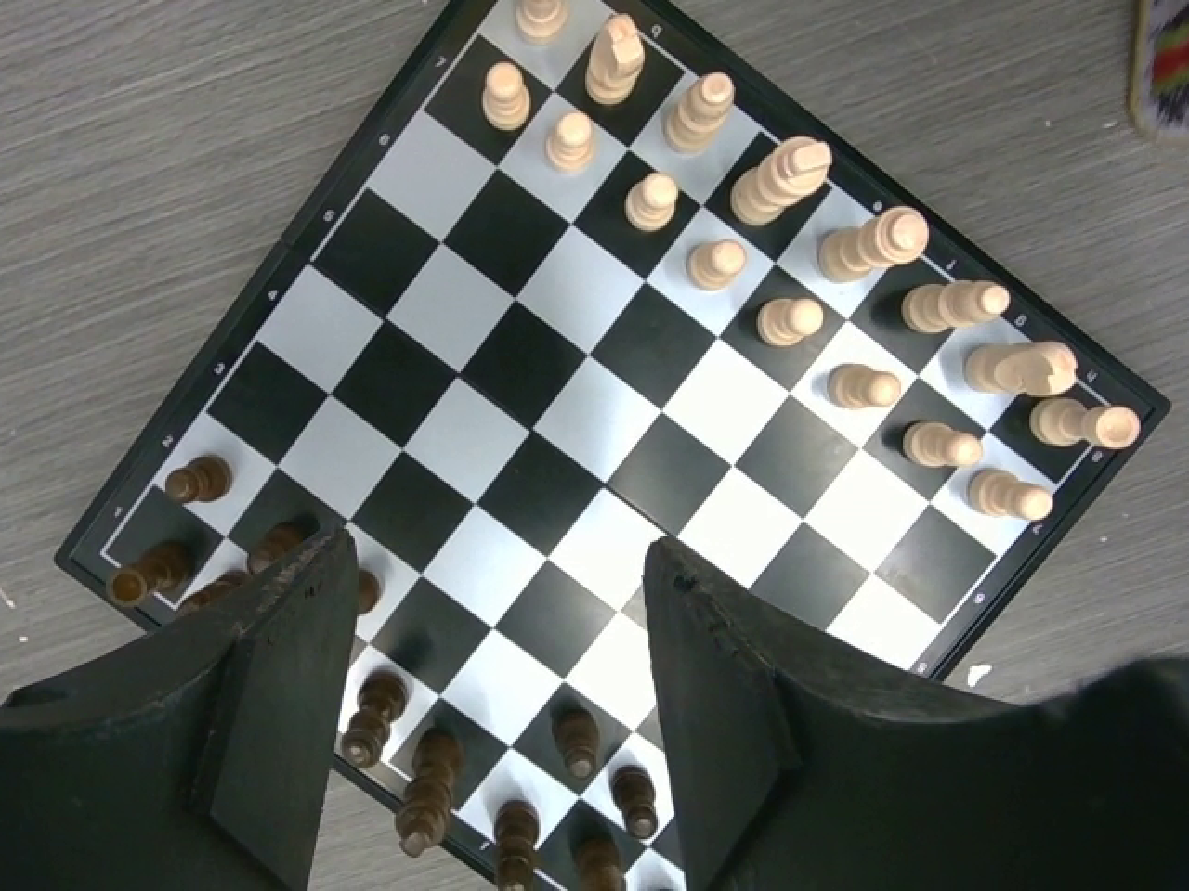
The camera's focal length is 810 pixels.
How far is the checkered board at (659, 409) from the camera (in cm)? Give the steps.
Actual size ≈ 28.0 cm
Endpoints: (376, 794), (851, 149)
Size in pixels = √((851 − 376)² + (794 − 149)²) = 801 px
Depth = focal length × actual size ÷ size in pixels = 810 × 28.0 ÷ 801 = 28.3 cm
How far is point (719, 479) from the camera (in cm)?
27.8
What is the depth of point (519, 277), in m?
0.273
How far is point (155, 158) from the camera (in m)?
0.287
